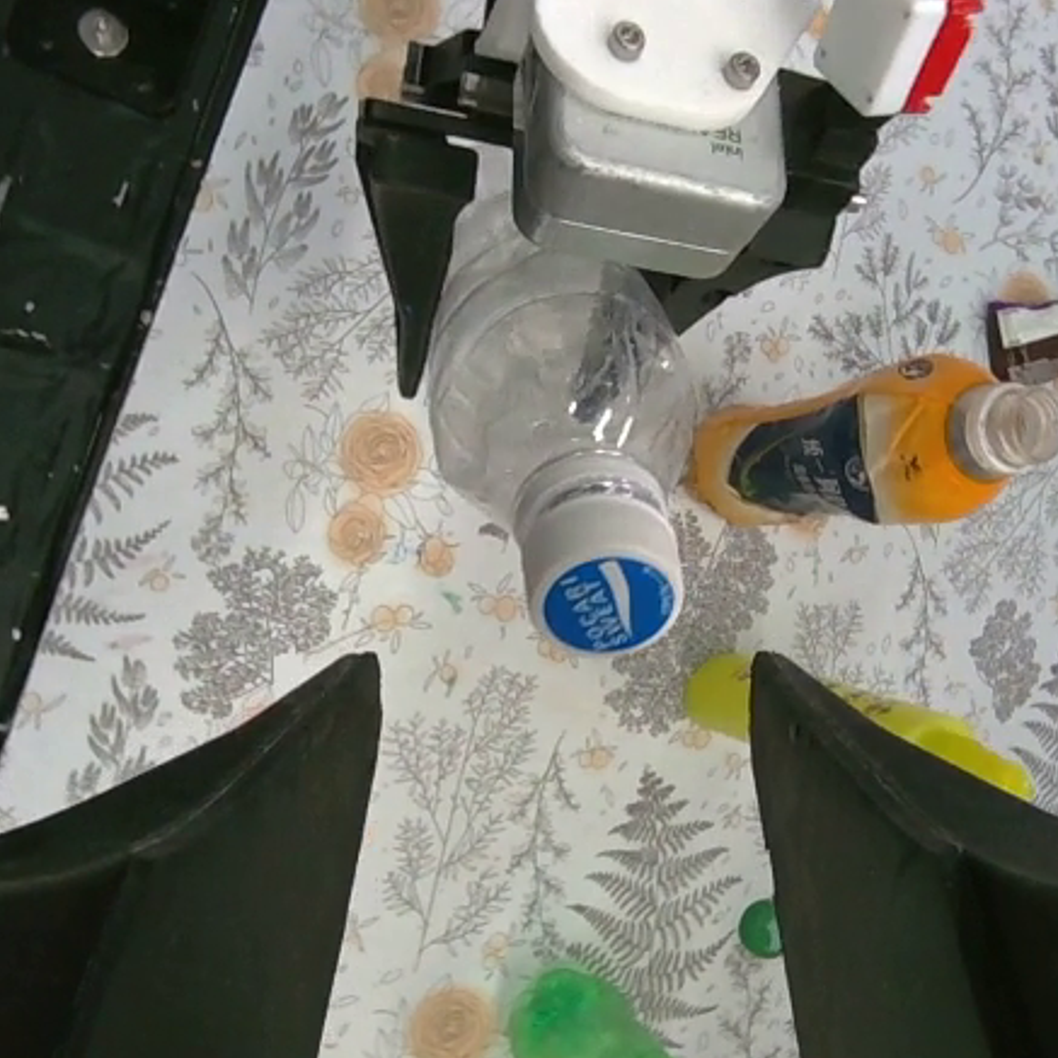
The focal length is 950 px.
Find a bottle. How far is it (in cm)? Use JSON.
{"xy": [562, 391], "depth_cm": 20.1}
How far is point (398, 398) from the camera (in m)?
0.46
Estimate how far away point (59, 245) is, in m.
0.41
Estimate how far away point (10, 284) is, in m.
0.41
